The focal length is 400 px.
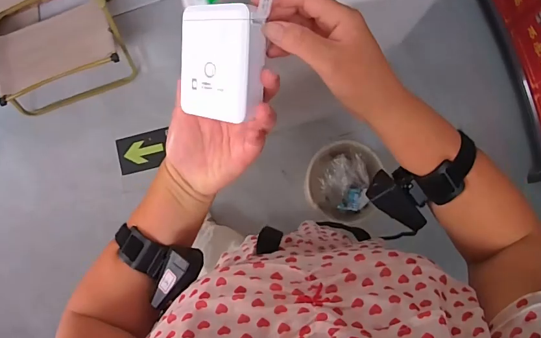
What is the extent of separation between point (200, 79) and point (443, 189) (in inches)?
9.32

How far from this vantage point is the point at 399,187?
1.155ft

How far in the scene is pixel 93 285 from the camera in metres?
0.363

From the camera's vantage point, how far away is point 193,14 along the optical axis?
12.71 inches

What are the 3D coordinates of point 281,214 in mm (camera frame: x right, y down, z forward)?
(38, 144, 1266)

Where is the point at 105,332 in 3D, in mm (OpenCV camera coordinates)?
(-151, 164, 341)

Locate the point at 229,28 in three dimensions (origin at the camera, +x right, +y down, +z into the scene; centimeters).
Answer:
(-2.9, -11.1, 30.1)

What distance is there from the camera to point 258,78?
1.032ft

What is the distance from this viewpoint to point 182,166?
1.241ft

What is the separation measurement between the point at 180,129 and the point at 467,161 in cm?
26.8

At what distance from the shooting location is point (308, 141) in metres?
1.437

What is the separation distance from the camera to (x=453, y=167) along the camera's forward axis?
32.5 centimetres

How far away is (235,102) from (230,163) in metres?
0.075

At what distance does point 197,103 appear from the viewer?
0.341 meters

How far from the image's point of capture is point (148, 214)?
38.3cm
